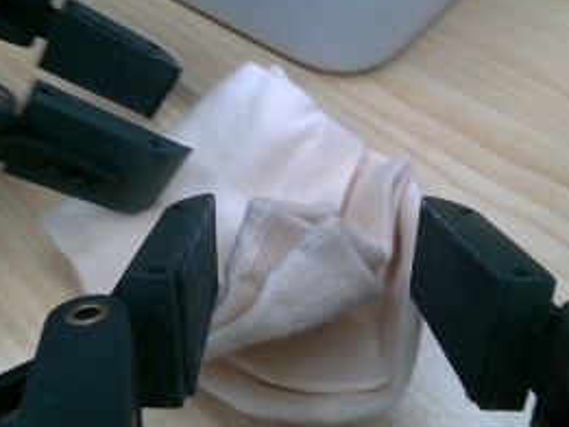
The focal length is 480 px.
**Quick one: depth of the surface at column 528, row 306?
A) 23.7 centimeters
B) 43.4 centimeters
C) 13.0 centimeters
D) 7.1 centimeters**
D) 7.1 centimeters

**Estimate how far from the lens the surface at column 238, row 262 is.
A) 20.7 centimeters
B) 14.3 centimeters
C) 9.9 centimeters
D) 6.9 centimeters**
C) 9.9 centimeters

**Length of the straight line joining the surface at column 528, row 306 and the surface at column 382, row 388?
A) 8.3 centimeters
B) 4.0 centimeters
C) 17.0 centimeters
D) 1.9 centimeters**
B) 4.0 centimeters

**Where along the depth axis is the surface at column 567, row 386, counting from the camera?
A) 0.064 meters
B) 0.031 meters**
A) 0.064 meters

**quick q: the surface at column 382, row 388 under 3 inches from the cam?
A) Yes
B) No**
B) No

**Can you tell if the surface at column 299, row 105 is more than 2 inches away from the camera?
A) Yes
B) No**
A) Yes

